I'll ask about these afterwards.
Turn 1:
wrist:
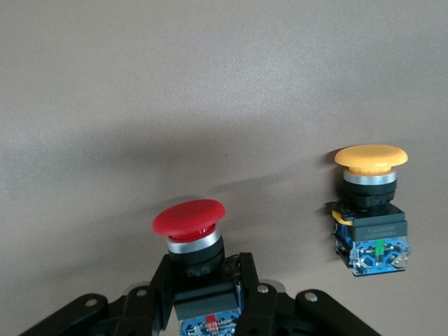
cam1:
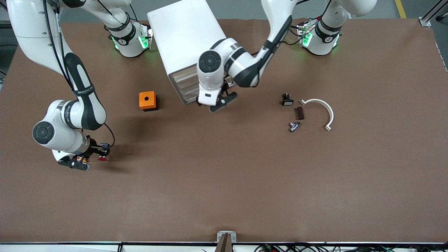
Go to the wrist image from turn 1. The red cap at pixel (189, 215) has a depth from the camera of 14.3 cm.
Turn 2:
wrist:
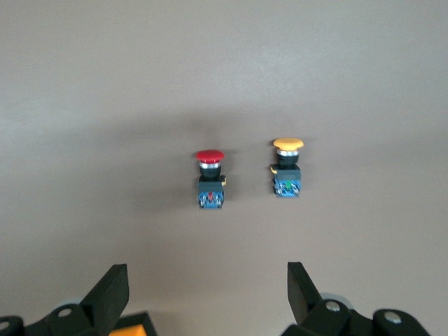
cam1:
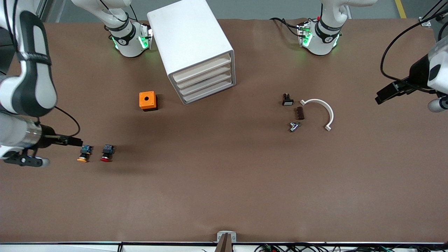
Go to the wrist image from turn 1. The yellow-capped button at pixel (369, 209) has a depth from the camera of 16.5 cm.
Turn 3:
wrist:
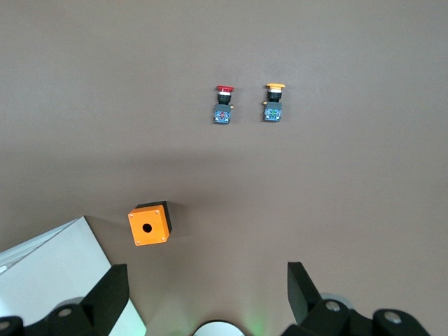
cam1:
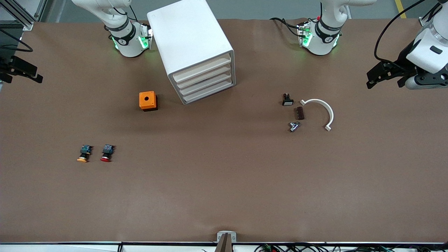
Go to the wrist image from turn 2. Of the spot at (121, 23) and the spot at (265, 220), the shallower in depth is the spot at (121, 23).
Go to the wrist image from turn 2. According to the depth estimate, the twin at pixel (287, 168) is 36.7 cm from the camera.
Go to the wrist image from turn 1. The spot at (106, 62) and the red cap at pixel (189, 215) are 10.9 cm apart.
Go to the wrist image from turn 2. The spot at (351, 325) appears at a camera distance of 9.7 cm.
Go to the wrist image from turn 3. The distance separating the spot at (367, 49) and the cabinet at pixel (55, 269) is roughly 77.3 cm.
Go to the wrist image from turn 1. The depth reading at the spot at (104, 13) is 16.3 cm.
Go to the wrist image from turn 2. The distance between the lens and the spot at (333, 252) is 42.7 cm.
